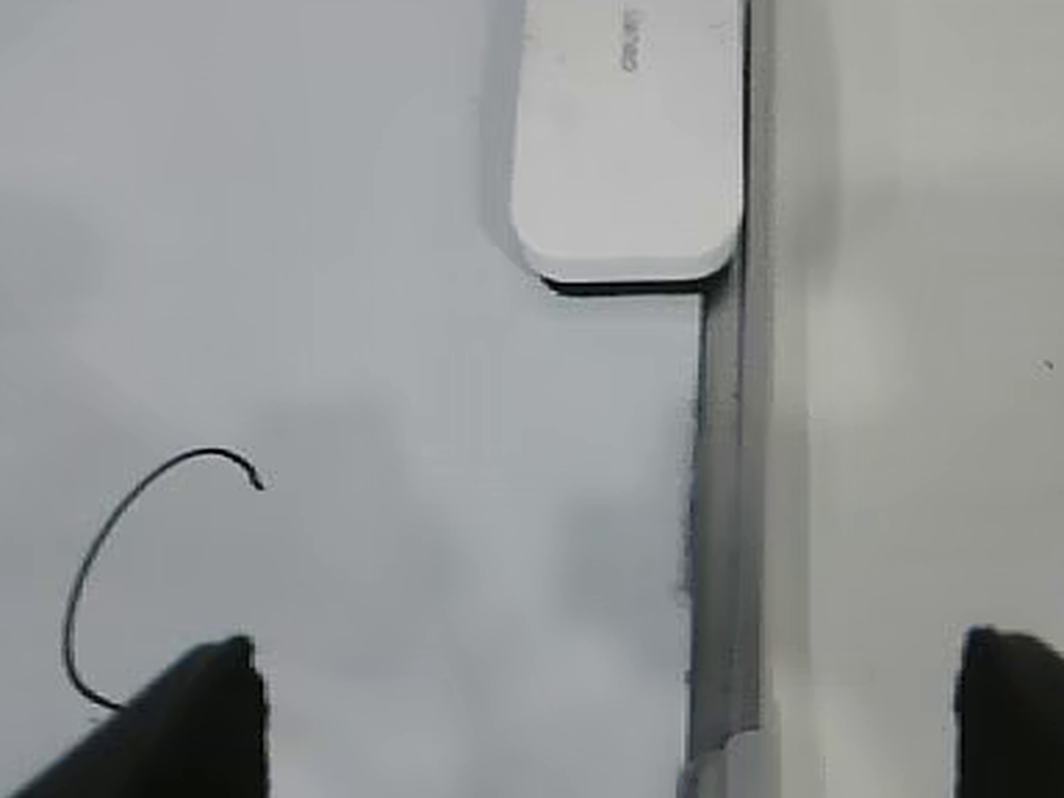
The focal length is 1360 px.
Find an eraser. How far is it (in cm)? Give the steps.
Position in the image: (624, 95)
Edges: (516, 98), (743, 98)
Size in pixels = 743 - 516 = 227 px
Actual size ~ 6.0 cm
Depth = focal length * actual size / size in pixels = 1360 * 6.0 / 227 = 35.9 cm
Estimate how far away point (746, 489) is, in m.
0.34
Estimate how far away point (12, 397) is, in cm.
35.9
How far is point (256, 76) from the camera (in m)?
0.41
